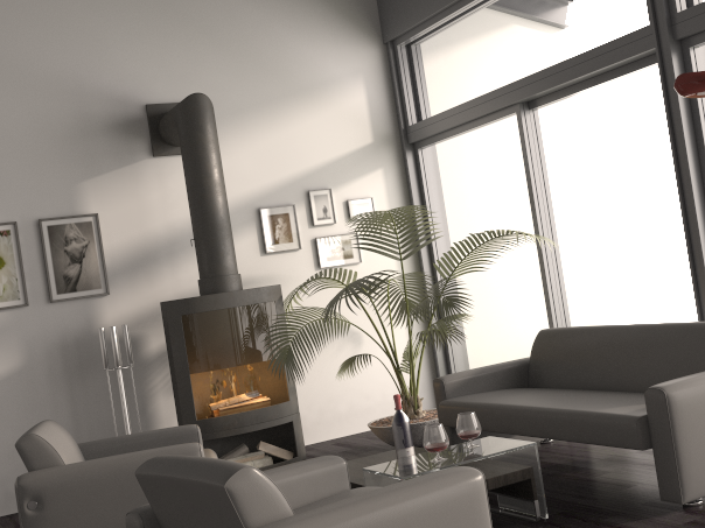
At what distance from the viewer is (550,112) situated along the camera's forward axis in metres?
9.11

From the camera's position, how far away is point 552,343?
6.14 metres

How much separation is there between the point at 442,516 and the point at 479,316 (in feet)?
18.3

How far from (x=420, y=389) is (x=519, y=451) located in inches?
146

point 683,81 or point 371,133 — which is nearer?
point 683,81

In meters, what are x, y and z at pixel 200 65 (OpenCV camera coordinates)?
(-1.13, -1.48, 7.84)

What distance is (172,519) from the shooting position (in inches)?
134

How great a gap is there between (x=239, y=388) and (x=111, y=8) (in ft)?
9.51

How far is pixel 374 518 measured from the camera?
3025 mm

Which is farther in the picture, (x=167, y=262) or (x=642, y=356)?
(x=167, y=262)

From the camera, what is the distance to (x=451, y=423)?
19.4 feet

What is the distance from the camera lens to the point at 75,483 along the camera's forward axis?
15.8 feet

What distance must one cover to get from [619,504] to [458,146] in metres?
4.59

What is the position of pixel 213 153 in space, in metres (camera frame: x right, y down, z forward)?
(-0.94, -0.76, 7.14)

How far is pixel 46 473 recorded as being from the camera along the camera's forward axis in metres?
4.83

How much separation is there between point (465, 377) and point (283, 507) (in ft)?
10.6

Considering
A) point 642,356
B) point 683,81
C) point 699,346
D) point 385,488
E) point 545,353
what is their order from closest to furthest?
point 385,488 < point 683,81 < point 699,346 < point 642,356 < point 545,353

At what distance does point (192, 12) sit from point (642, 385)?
448 cm

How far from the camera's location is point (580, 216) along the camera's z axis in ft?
30.1

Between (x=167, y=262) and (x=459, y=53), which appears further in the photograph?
(x=459, y=53)

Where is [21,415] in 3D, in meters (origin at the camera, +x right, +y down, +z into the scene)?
(-2.20, 1.01, 7.15)

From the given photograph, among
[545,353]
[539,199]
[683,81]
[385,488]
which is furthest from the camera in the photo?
[539,199]

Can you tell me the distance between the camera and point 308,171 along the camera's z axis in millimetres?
8125
